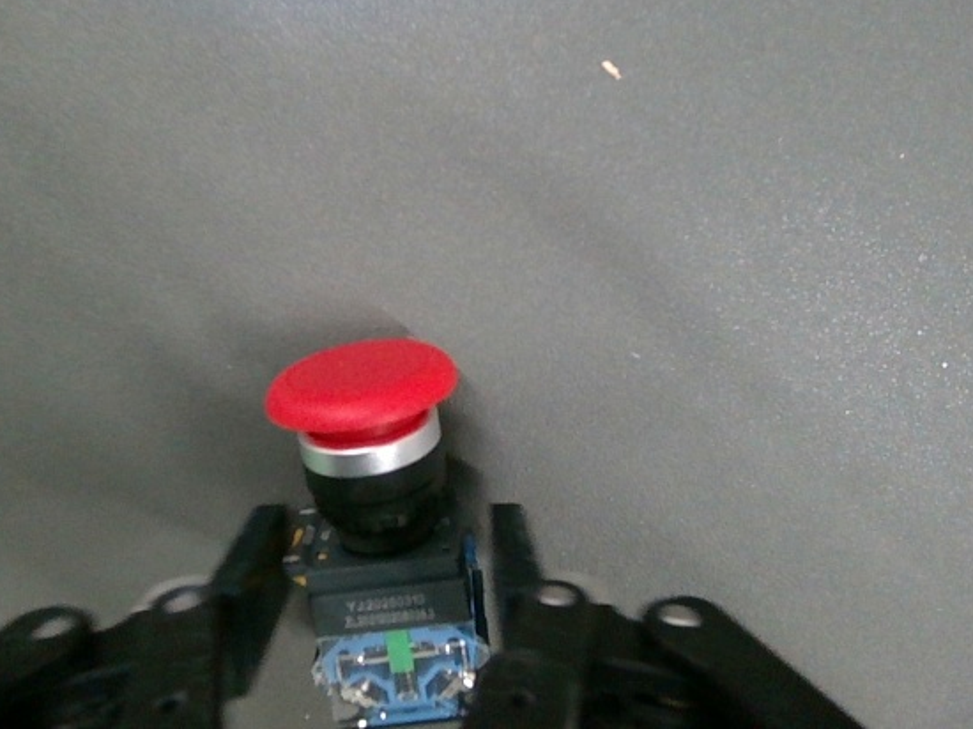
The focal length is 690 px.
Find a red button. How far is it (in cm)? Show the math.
Pixel: (370, 391)
Edge pixels: (265, 405), (457, 381)
Span in the image = √((457 − 265)² + (405 − 381)²) = 193 px
Actual span ≈ 3.7 cm
Depth = focal length × actual span / span in the image = 690 × 3.7 / 193 = 13.2 cm
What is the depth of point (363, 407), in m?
0.13
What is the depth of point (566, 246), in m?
0.15
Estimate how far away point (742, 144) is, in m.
0.15
